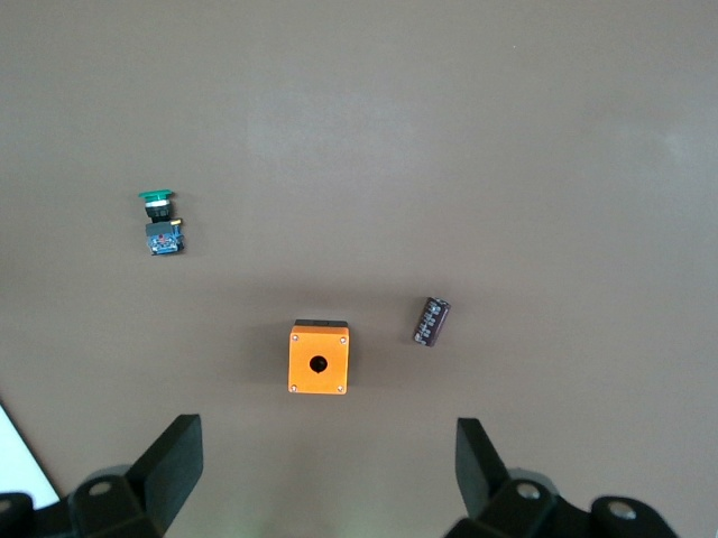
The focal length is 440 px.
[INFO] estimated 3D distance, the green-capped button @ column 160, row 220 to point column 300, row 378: 10.3 inches
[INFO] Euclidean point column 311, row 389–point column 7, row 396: 16.7 inches
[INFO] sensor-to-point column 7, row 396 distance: 23.2 inches
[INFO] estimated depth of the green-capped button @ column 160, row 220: 21.1 inches
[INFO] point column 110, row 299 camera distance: 22.6 inches
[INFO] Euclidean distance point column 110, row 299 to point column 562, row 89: 25.7 inches
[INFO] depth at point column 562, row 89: 21.8 inches
